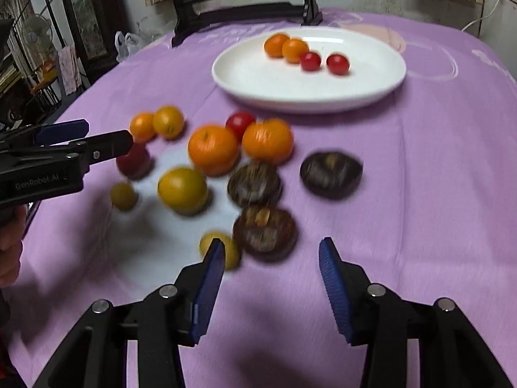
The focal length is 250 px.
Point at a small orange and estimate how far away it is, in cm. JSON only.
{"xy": [213, 147], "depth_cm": 19.3}
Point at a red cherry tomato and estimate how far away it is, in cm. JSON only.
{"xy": [337, 63], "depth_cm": 27.3}
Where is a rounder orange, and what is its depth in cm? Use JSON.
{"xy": [293, 48], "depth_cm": 29.8}
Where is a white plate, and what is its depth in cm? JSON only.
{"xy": [264, 82], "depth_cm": 29.8}
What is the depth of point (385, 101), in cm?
25.2
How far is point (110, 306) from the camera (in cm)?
6.2
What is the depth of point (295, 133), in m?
0.235
